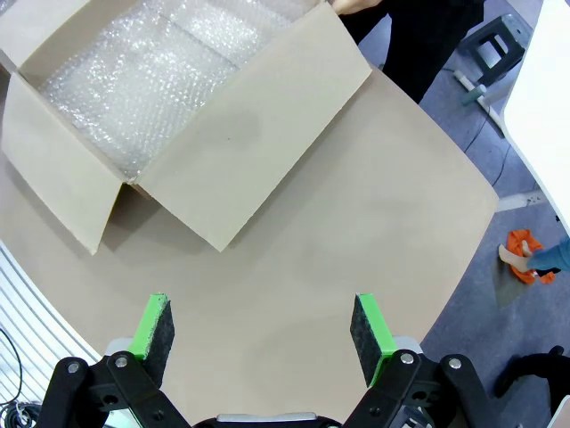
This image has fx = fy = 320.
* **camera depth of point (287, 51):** 36.2 centimeters
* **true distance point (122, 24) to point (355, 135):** 41.0 centimeters
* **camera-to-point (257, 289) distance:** 40.7 centimeters
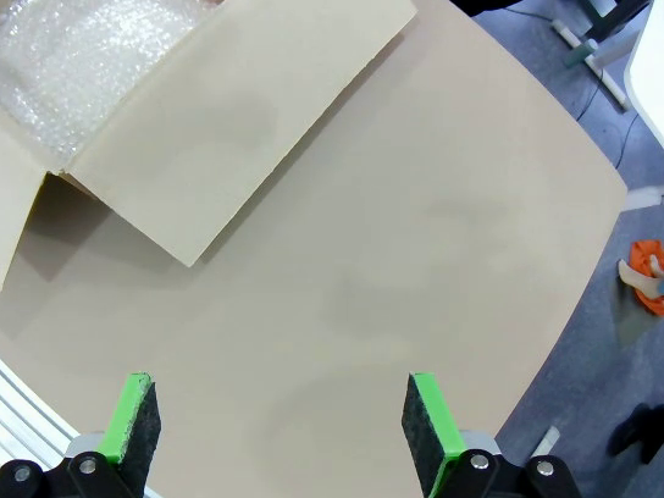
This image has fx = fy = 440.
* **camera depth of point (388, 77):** 42.4 centimeters
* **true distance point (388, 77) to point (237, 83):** 17.2 centimeters
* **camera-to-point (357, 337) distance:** 39.8 centimeters
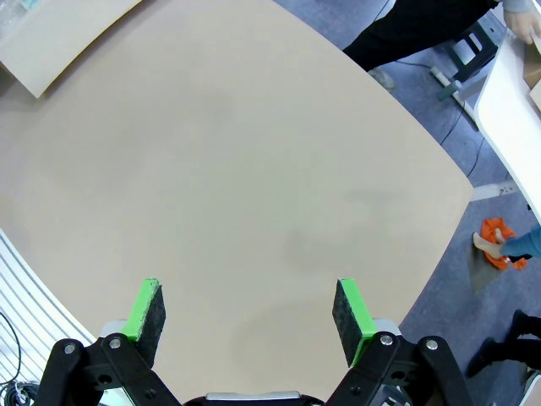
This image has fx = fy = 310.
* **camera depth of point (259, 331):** 40.2 centimeters
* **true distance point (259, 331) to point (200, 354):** 8.8 centimeters
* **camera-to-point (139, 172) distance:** 39.3 centimeters
